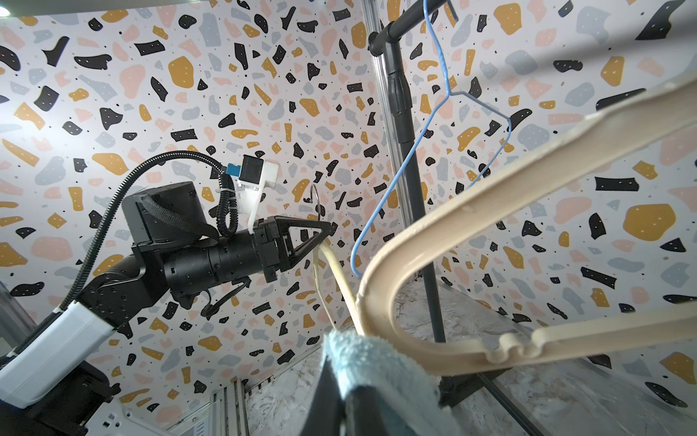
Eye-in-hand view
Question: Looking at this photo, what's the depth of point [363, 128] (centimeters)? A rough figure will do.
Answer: 80 centimeters

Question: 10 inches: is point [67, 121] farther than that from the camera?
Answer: yes

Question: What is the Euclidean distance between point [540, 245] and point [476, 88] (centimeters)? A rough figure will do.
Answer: 37 centimeters

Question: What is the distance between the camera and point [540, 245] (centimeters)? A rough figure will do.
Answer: 56 centimeters

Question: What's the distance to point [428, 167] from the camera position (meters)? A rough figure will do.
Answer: 0.77 meters

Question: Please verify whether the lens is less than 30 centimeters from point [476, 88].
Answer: no

